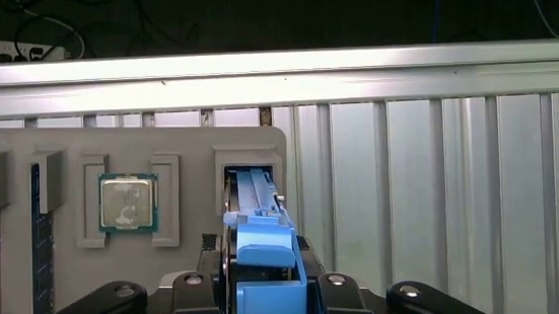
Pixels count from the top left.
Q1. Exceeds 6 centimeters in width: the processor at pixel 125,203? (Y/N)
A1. N

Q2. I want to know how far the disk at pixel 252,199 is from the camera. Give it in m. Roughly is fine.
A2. 0.18 meters

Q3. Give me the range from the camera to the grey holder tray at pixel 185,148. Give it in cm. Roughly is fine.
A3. 27 centimeters

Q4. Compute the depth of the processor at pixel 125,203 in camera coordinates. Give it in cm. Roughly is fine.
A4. 25 centimeters

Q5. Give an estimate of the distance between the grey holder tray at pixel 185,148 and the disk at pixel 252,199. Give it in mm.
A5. 95 millimeters

